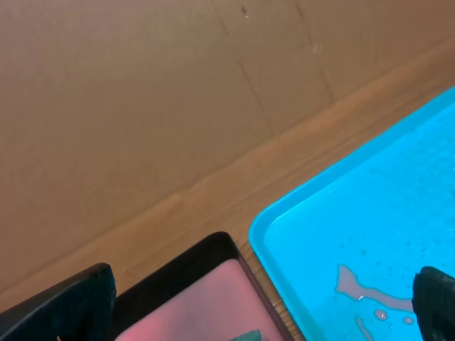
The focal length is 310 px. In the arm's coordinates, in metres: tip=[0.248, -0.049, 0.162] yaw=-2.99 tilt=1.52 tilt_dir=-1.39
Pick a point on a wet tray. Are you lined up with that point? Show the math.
Wet tray: pixel (415, 170)
Going straight down, the gripper lands: below the image
Gap right in the image: about 0.120 m
Gap up in the image: about 0.251 m
Image right, in the arm's axes = (cos(yaw), sin(yaw)) = (cos(-2.99), sin(-2.99)) = (-0.989, -0.151)
Image up, in the arm's axes = (-sin(yaw), cos(yaw)) = (0.151, -0.989)
Move = gap right * image right + gap up * image up = 0.120 * (-0.989, -0.151) + 0.251 * (0.151, -0.989) = (-0.081, -0.266) m
Goal = tip + move = (0.248, -0.049) + (-0.081, -0.266) = (0.167, -0.315) m
Length of the move = sqrt((-0.081)^2 + (-0.266)^2) = 0.278 m
Lined up (within 0.02 m)? 0.278 >= 0.02, so no
